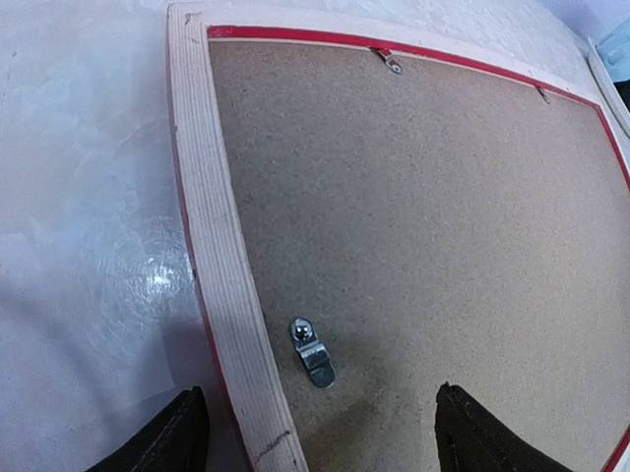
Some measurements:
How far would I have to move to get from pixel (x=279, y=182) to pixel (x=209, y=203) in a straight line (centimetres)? Roughly 2.7 cm.
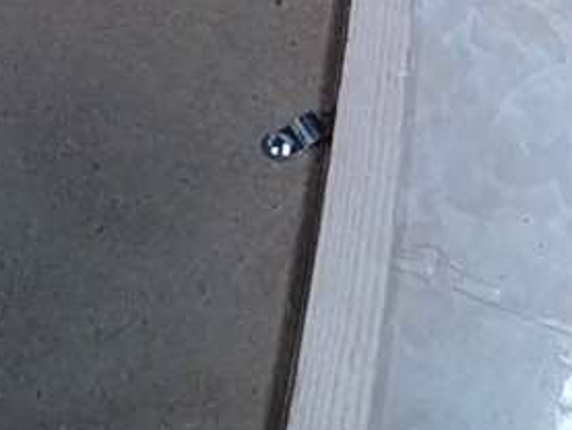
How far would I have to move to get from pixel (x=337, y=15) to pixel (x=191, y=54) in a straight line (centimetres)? Roughly 4.3 cm.
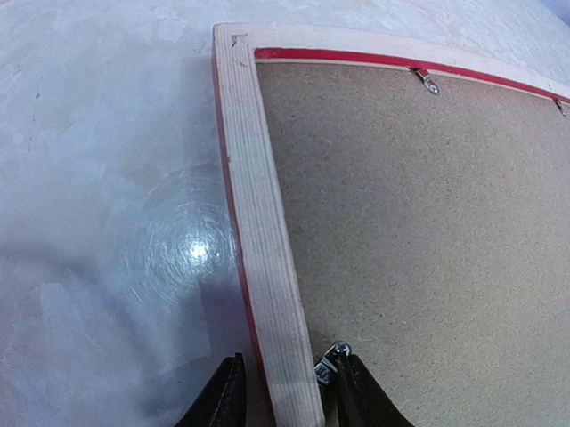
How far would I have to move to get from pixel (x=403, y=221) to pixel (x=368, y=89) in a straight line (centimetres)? Roughly 6.2 cm.
